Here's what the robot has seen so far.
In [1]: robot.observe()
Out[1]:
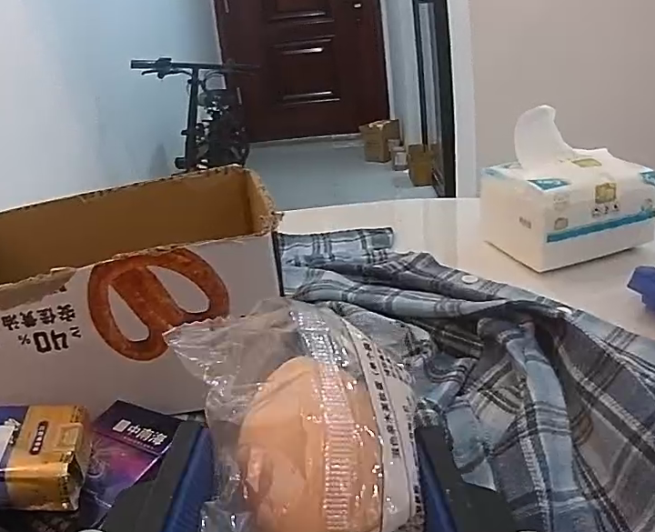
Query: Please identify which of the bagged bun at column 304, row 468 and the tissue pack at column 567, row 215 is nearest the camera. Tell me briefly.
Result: The bagged bun is nearer the lens.
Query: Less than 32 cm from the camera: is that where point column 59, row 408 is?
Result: Yes.
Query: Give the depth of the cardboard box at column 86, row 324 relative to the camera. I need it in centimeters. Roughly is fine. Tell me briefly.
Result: I'd say 25 cm.
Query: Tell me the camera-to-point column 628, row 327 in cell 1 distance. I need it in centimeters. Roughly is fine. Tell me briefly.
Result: Looks like 33 cm.
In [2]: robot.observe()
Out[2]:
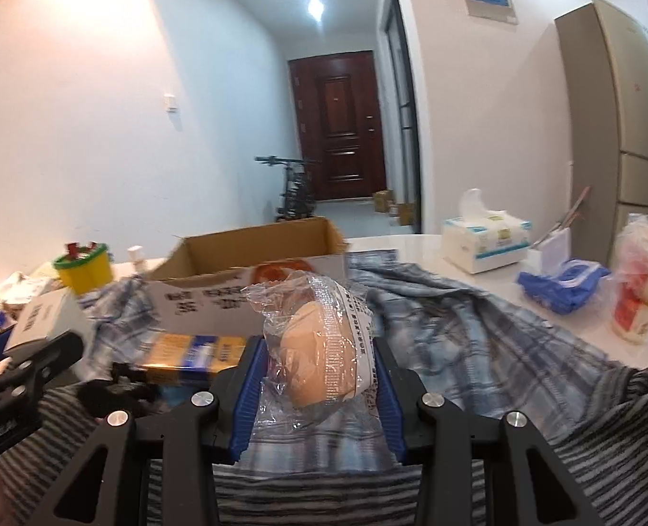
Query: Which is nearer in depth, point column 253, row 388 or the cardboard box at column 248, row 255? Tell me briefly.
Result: Point column 253, row 388 is the nearer one.
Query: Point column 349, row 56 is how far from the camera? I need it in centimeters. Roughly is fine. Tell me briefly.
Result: Somewhere near 329 cm.
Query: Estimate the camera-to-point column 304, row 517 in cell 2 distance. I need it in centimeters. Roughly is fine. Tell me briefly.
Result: Approximately 11 cm.
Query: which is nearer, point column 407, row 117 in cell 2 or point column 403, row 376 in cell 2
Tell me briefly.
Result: Point column 403, row 376 in cell 2 is closest.
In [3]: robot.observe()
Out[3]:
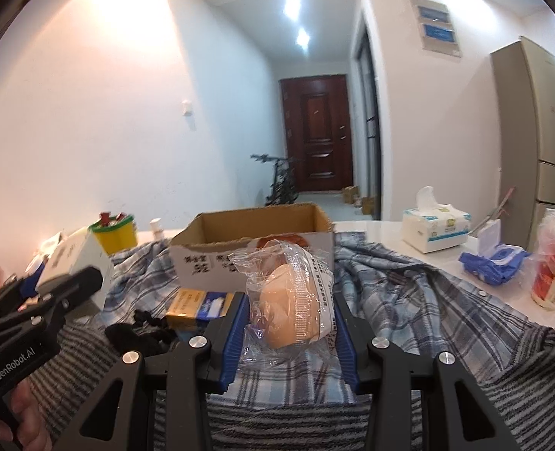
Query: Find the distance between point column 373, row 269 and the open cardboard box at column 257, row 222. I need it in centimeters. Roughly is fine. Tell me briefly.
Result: About 20 cm apart.
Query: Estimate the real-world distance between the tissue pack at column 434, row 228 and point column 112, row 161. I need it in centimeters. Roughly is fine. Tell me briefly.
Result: Approximately 111 cm.
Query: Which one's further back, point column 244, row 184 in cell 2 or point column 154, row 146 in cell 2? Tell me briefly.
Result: My answer is point column 244, row 184 in cell 2.
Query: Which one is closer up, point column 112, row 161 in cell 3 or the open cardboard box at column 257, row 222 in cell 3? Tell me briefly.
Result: The open cardboard box at column 257, row 222 in cell 3 is nearer the lens.
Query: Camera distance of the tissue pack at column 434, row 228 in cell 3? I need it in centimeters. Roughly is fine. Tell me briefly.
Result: Close to 35 cm.
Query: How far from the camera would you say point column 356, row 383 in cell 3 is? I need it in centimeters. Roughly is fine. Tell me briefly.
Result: Its depth is about 6 cm.
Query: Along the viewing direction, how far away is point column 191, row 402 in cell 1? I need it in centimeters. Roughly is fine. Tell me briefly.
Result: Roughly 28 cm from the viewpoint.
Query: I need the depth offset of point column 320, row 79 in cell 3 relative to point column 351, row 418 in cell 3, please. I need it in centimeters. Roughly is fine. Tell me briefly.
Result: 335 cm, approximately.
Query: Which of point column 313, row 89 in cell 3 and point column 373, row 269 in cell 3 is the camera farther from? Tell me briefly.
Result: Point column 313, row 89 in cell 3 is further away.
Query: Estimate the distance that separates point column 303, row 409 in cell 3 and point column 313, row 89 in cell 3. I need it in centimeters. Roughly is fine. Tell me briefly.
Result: They're about 430 cm apart.
